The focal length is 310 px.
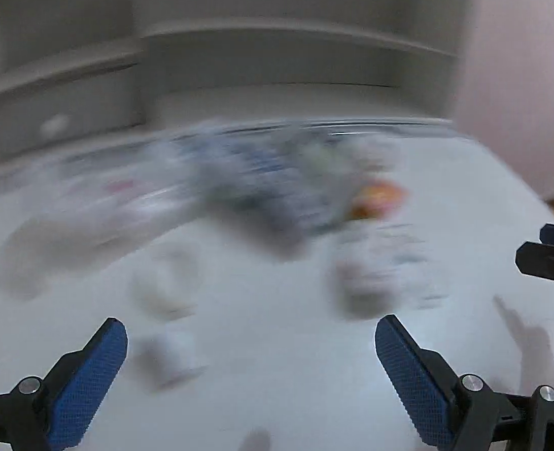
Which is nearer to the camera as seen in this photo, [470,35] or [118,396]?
[118,396]

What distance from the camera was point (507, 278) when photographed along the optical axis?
235 mm

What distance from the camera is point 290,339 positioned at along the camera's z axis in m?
0.185

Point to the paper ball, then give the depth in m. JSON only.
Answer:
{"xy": [171, 355], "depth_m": 0.167}

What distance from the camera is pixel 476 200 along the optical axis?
1.045ft

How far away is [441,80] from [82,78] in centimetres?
56.6

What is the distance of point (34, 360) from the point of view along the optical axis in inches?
5.65

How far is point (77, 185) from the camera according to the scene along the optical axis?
0.273 m

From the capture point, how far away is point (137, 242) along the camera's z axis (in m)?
0.229

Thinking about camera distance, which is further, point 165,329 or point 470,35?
point 470,35

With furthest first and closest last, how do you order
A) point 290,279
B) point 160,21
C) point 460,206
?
point 160,21, point 460,206, point 290,279

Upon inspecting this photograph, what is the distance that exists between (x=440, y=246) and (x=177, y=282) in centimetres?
22.6

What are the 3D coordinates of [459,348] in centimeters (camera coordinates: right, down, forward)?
(13.4, 8.6, 18.5)

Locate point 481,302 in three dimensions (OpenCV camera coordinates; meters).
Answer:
(0.172, 0.062, 0.214)

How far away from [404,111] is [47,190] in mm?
536

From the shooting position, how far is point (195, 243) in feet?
0.771

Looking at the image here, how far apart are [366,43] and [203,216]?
304mm

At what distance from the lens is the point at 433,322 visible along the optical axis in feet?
0.654
